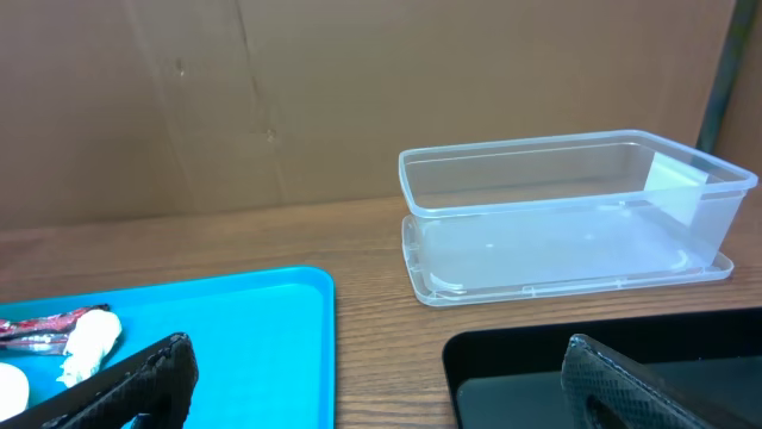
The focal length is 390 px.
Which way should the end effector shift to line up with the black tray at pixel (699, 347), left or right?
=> Easy: right.
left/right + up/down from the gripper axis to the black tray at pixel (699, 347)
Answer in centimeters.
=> It's 24.8 centimeters to the right and 14.6 centimeters down in the gripper's frame.
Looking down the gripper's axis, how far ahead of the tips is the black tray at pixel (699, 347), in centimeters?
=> Still 15.6 centimeters.
